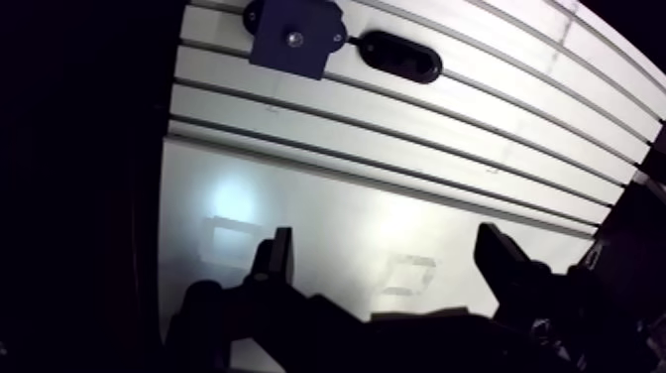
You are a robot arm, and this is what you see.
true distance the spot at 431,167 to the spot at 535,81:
0.196 m
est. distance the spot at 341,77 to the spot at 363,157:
0.113 m
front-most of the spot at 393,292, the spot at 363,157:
The spot at 363,157
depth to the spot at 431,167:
0.519 m
